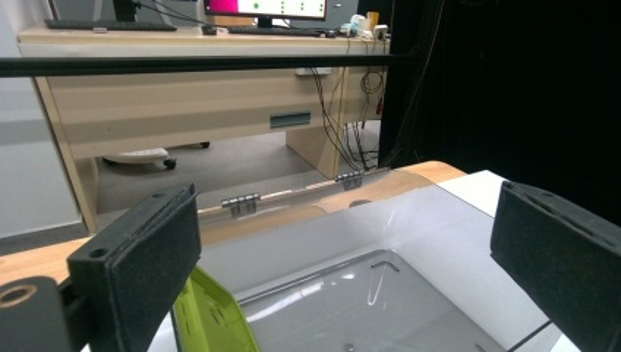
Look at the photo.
<question>Is the distance from the camera to point 526,35 smaller than the distance from the camera to the bare box floor at 381,292? Answer yes or no.</question>
<answer>No.</answer>
<question>Point 529,100 or point 544,298, farther from camera?</question>
<answer>point 529,100</answer>
<question>Point 128,123 — depth? In m, please. Digits only.</question>
<answer>1.208</answer>
<question>Is the distance from the camera to point 580,68 greater than the distance to point 153,106? Answer yes or no.</question>
<answer>No.</answer>
<question>If I drew a straight line from point 526,35 to point 544,298, how long would it be? In m, please. Digits only.</question>
<answer>1.387</answer>
